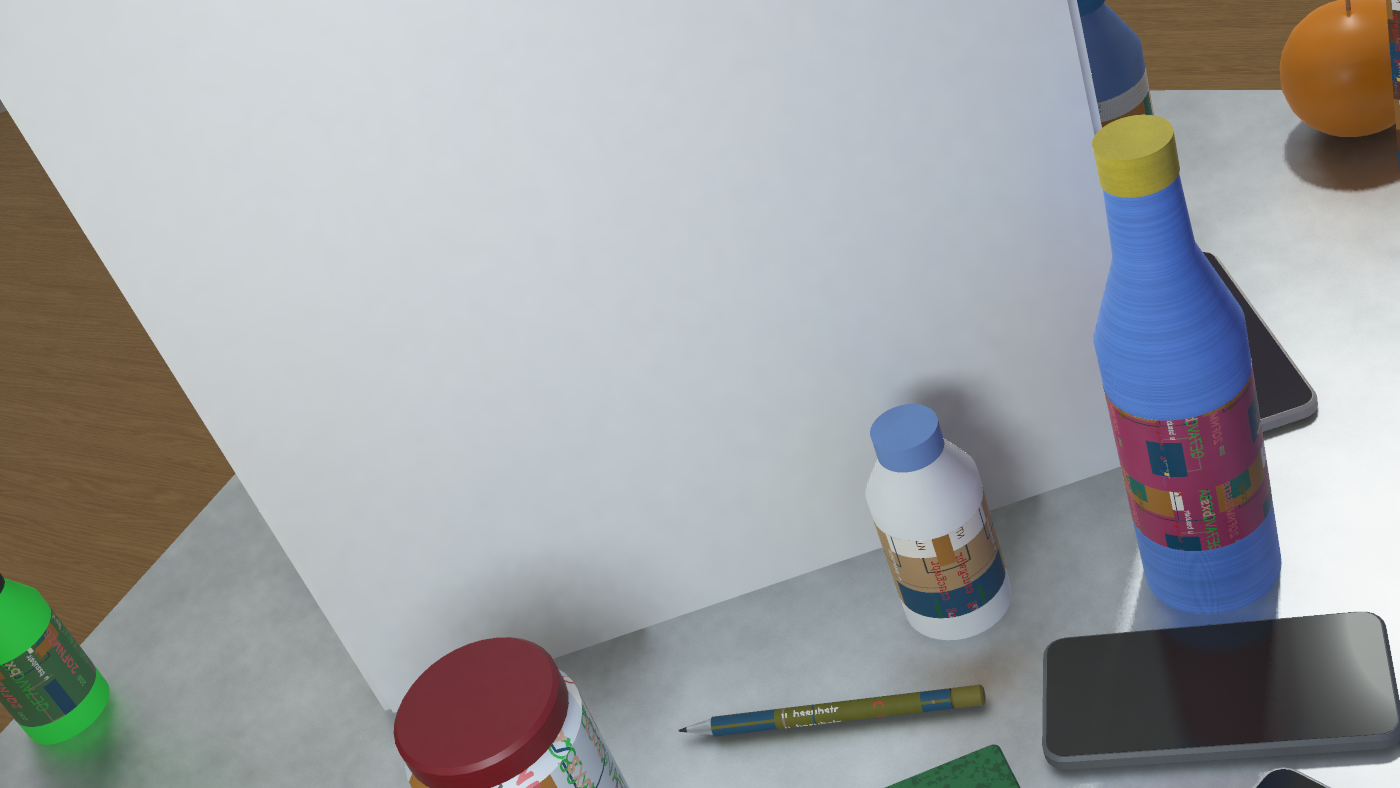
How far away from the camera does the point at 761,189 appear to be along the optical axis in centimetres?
74.4

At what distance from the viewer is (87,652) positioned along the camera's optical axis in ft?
3.292

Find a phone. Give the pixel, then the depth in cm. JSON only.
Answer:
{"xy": [1220, 692], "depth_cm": 73.2}

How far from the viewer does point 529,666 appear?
696 mm

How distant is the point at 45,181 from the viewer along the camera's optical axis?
3.558 m

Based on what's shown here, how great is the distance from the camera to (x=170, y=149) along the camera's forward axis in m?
0.695

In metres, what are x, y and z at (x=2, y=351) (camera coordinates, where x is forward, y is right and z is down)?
(3.050, -1.204, -0.073)

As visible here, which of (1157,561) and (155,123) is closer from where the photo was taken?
(155,123)

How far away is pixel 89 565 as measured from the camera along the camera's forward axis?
8.115 feet

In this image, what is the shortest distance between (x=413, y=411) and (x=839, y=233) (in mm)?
204

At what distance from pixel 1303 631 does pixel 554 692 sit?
0.316m

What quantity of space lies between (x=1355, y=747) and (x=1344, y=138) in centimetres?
43.8

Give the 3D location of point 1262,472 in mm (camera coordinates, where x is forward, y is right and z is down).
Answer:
(743, 236, 33)

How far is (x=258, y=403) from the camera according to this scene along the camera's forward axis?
0.769 m

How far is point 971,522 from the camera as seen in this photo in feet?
2.540

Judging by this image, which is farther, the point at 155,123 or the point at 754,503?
the point at 754,503

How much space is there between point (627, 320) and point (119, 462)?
2068 mm
